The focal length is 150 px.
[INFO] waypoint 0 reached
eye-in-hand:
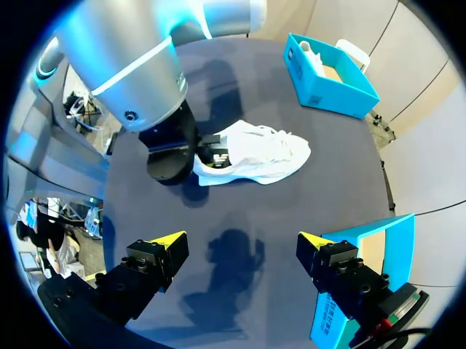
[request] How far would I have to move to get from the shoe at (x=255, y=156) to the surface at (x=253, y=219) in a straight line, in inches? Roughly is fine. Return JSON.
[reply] {"result_in": 6}
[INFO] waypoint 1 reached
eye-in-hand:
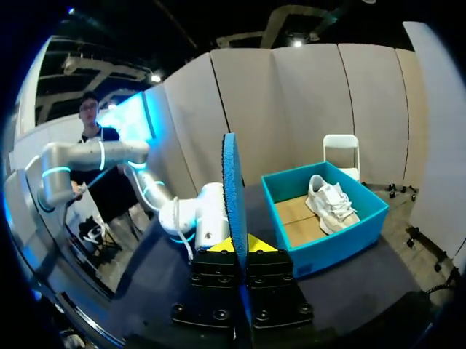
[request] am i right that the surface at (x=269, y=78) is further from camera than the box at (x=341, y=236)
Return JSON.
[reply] {"result": true}
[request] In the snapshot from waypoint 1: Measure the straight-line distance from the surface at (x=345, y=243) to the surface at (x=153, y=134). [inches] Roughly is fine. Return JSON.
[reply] {"result_in": 81}
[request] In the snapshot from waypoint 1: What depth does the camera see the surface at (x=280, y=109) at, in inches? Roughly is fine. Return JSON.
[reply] {"result_in": 61}
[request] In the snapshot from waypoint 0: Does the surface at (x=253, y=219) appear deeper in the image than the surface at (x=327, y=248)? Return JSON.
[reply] {"result": true}
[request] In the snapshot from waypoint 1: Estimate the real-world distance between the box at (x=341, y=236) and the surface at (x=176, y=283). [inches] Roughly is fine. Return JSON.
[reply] {"result_in": 19}
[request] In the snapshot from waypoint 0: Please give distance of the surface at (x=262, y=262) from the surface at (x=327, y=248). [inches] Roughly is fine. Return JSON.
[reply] {"result_in": 11}
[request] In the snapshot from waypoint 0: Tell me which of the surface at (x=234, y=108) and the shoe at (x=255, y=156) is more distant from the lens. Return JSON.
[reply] {"result": "surface at (x=234, y=108)"}
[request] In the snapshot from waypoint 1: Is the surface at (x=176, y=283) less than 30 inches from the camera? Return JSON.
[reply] {"result": true}
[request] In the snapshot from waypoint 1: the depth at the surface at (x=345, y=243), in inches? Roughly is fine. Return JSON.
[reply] {"result_in": 11}
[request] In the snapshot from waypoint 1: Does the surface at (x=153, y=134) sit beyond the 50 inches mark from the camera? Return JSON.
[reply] {"result": true}
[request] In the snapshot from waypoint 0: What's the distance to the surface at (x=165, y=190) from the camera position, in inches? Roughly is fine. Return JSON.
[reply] {"result_in": 14}
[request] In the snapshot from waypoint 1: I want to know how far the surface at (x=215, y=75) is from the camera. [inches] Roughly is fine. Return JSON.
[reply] {"result_in": 48}
